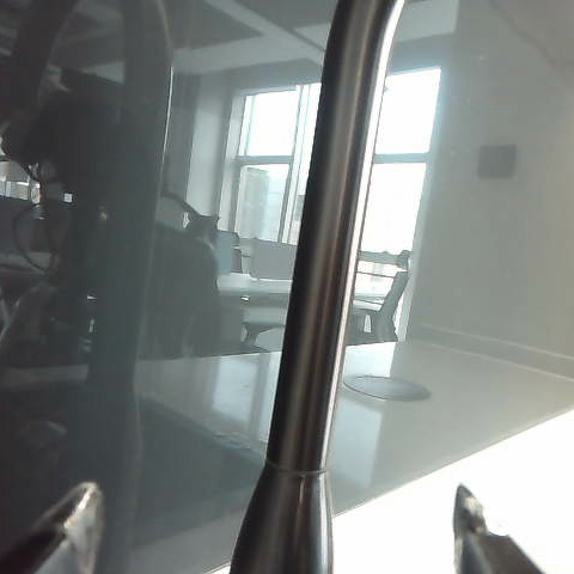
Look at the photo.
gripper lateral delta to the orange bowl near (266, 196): Not found
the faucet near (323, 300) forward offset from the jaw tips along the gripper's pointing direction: 0.107 m
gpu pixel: Not in frame
